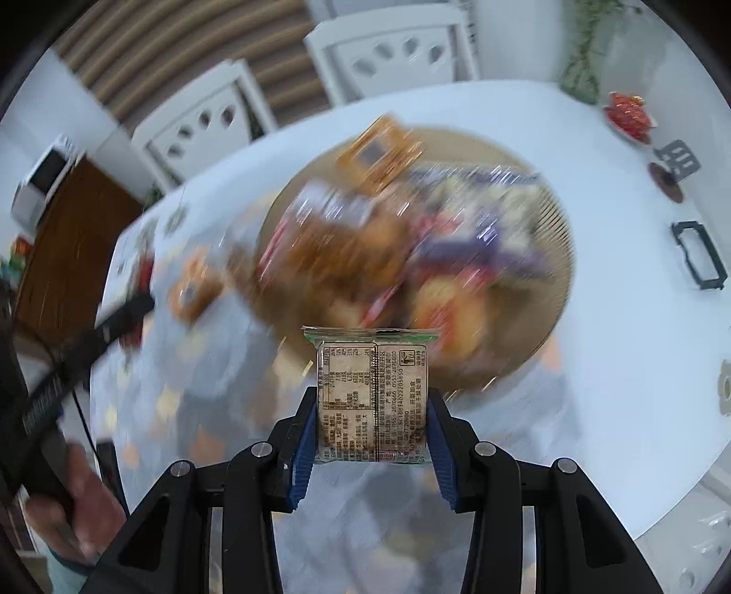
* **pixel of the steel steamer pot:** Not in frame
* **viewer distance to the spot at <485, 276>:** 18.8 cm
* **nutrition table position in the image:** <373, 402>
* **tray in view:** True
